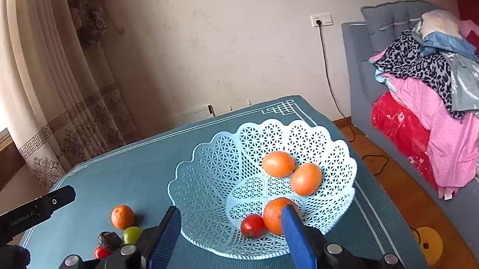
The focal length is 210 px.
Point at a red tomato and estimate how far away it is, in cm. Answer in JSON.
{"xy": [252, 225], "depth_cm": 20.5}
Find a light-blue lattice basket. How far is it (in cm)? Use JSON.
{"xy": [213, 166], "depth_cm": 30.1}
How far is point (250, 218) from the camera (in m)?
0.21
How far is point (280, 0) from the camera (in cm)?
107.2
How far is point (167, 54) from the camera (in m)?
1.23
